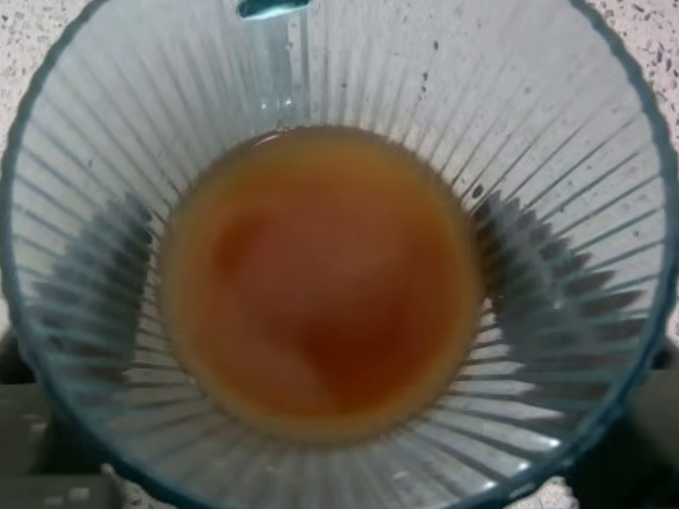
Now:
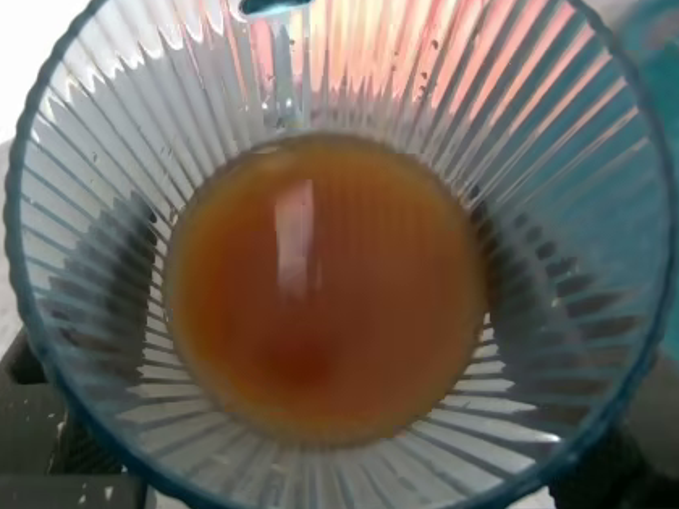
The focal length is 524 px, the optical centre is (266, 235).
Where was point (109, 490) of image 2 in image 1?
on the gripper
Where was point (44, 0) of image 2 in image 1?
out of view
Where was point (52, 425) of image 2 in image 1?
on the gripper
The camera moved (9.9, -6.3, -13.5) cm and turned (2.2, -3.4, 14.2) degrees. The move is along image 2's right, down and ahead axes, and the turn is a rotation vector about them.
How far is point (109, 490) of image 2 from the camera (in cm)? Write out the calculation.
Match in image 1: it moves with the camera, so can't triangulate
Depth by eye ≈ 6.2 cm
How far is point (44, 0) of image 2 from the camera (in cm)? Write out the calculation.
Match in image 1: out of view, so can't triangulate
Depth by eye ≈ 31.4 cm
